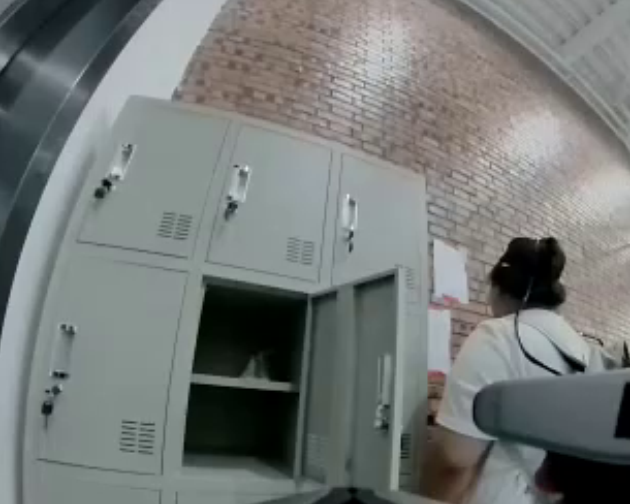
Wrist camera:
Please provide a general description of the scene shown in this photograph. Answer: A bank of grey metal lockers stands against a brick wall, and one locker is open, revealing a shelf inside. To the right, a person with dark, tied-back hair and a white top faces away from the camera. A grey, rounded object extends into view at the right edge.
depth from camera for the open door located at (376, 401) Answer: Depth: 18.7 in.
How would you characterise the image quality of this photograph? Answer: The image is somewhat soft and low in detail, with noticeable wide-angle distortion.
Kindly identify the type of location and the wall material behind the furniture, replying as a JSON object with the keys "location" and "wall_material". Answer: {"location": "indoors", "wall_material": "brick"}
